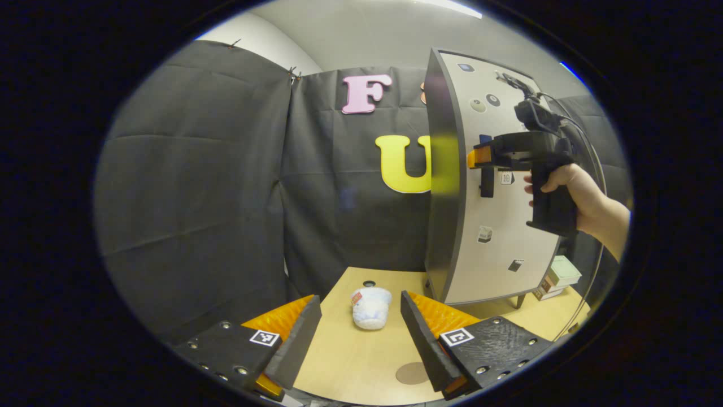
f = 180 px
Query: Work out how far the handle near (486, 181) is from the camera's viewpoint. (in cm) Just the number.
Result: 30.5
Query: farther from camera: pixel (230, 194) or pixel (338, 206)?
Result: pixel (338, 206)
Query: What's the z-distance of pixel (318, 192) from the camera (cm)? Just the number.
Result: 88.6
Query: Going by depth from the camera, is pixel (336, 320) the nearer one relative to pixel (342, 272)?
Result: Yes
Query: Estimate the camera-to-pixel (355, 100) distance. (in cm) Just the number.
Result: 87.3
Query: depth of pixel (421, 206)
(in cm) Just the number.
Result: 81.6
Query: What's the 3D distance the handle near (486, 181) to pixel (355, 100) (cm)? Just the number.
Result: 89.9
